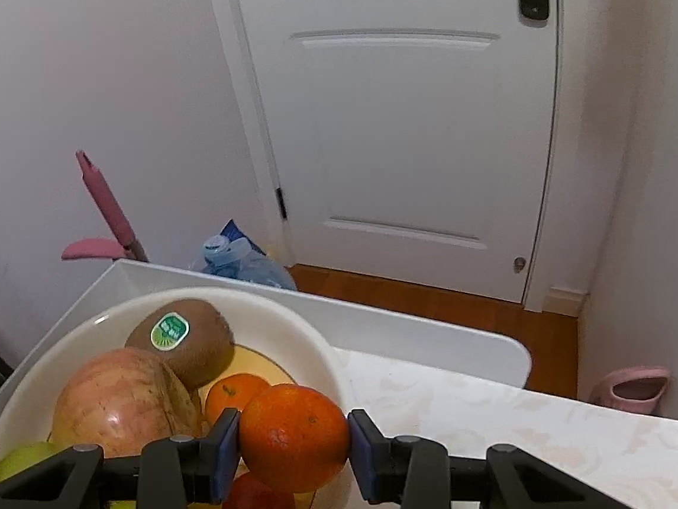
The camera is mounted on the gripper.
Pushing the orange at column 293, row 432 to the bowl at column 263, row 326 moves it, in depth from the camera, farther
Sliding the orange at column 293, row 432 over to the bowl at column 263, row 326 would move it in the image in this vertical direction: up.
